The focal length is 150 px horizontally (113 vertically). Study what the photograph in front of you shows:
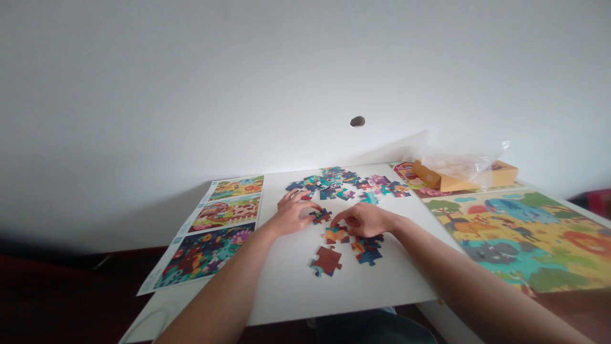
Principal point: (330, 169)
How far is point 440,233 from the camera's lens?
12.10 inches

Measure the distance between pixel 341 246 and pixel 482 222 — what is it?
314 millimetres

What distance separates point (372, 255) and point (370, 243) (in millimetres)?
26

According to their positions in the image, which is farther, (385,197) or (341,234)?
(385,197)

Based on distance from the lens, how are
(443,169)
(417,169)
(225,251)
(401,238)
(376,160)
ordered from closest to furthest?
1. (401,238)
2. (225,251)
3. (443,169)
4. (417,169)
5. (376,160)

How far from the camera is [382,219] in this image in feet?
0.911

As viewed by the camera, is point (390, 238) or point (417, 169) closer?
point (390, 238)

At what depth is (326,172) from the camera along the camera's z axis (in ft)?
1.737

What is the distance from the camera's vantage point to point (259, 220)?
36.3 cm

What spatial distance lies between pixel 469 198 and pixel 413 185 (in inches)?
5.32

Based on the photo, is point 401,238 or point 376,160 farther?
point 376,160

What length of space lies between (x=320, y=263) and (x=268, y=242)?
0.353ft

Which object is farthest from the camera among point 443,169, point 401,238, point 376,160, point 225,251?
point 376,160

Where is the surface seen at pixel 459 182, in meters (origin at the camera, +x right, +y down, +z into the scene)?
(0.344, 0.045, 0.397)

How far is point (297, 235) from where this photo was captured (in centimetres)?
32.2

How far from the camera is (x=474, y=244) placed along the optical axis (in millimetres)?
282

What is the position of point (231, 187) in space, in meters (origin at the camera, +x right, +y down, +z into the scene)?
(-0.325, 0.077, 0.486)

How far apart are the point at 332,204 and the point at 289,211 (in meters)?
0.122

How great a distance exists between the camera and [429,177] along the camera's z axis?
0.433 metres

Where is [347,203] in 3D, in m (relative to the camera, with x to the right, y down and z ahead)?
(0.044, 0.118, 0.399)

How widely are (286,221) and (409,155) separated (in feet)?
1.598

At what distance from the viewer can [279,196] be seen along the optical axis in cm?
43.8

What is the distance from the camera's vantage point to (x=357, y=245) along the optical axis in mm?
295
